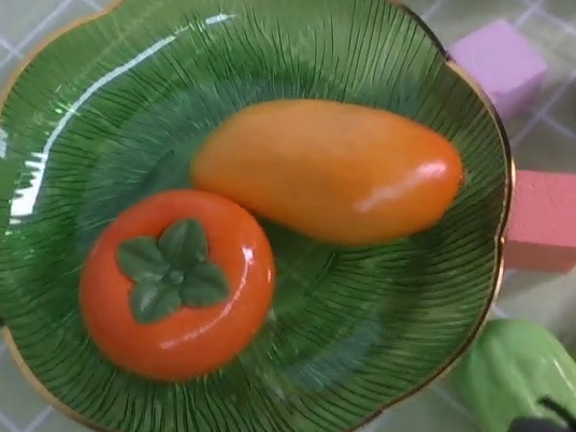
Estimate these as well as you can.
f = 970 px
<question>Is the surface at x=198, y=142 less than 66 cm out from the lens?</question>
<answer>yes</answer>
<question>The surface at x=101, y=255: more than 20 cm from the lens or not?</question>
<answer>yes</answer>
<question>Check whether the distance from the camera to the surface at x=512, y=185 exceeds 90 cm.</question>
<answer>no</answer>
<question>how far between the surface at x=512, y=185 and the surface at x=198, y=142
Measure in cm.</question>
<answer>15.1 cm</answer>
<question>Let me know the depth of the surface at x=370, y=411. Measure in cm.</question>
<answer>40.8 cm</answer>
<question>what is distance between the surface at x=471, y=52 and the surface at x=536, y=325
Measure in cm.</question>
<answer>12.8 cm</answer>
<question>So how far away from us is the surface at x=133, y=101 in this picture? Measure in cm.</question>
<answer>48.0 cm</answer>
